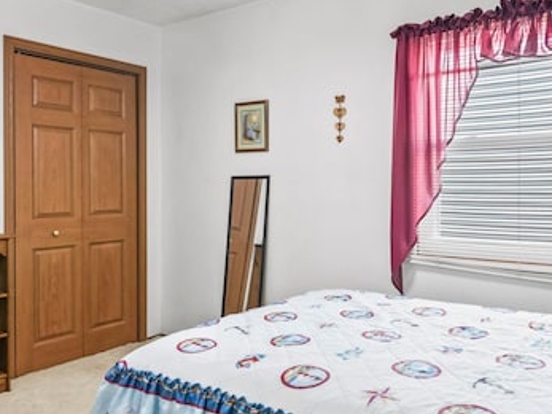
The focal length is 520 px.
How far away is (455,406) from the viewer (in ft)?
4.62

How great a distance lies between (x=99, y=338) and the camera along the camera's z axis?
4011 millimetres

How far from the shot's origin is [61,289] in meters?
3.76

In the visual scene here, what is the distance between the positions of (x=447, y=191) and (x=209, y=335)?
1.59m

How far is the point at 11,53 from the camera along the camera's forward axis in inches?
134

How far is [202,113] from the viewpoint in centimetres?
408

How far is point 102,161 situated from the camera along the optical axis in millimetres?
3966

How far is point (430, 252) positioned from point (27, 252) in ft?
8.54

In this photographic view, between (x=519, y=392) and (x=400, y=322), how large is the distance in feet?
2.67

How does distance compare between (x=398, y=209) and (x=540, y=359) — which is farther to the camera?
(x=398, y=209)

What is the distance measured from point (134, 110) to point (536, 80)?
2921mm

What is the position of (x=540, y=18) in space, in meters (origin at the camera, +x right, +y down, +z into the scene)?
(1.30, -0.93, 2.52)

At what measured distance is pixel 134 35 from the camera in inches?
163

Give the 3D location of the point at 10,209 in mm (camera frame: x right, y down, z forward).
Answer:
(-1719, 11, 3438)

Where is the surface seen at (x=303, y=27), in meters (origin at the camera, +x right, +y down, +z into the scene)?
(0.18, -1.20, 3.46)

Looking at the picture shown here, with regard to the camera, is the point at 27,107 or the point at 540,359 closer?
the point at 540,359

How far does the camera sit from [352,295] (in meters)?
2.82

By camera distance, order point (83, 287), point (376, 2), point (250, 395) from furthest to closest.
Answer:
point (83, 287)
point (376, 2)
point (250, 395)

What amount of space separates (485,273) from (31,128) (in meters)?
2.99

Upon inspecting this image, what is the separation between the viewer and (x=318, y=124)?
341 centimetres

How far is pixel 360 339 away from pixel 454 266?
1117 millimetres

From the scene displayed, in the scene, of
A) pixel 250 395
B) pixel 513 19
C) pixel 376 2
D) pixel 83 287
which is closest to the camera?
pixel 250 395

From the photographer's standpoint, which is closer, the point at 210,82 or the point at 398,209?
the point at 398,209
